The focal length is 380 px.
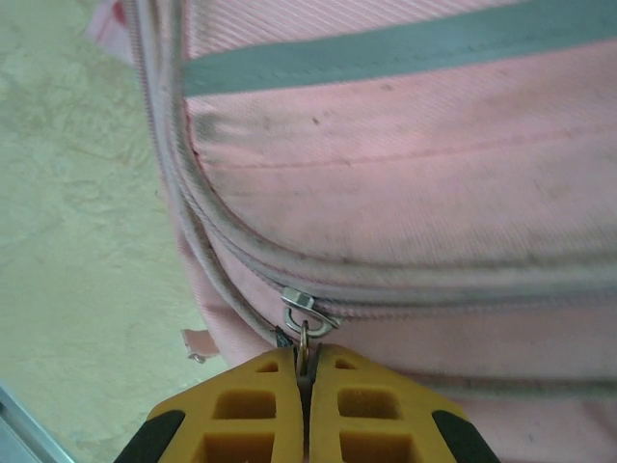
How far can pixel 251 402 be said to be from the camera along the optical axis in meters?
0.072

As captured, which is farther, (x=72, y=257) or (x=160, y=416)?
(x=72, y=257)

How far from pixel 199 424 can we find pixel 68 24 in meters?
0.287

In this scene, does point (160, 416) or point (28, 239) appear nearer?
point (160, 416)

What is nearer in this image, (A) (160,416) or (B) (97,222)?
(A) (160,416)

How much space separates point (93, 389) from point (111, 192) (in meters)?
0.119

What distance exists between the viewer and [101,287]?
0.751 ft

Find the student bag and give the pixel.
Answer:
(405, 175)

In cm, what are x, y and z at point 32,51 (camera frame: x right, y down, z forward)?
(-18.5, -12.0, 25.5)

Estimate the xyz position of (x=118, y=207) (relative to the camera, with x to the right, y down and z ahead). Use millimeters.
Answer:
(-114, -13, 229)

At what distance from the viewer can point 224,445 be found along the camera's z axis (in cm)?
5.9

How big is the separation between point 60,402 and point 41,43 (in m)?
0.234

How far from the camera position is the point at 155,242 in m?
0.220

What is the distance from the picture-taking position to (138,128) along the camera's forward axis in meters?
0.227

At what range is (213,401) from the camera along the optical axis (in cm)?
6.6

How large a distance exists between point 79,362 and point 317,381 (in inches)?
8.62

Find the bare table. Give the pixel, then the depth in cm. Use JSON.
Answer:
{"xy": [67, 193], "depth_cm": 24.0}

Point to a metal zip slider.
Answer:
(308, 313)

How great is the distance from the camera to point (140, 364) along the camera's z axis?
0.218 metres

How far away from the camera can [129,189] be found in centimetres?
22.7
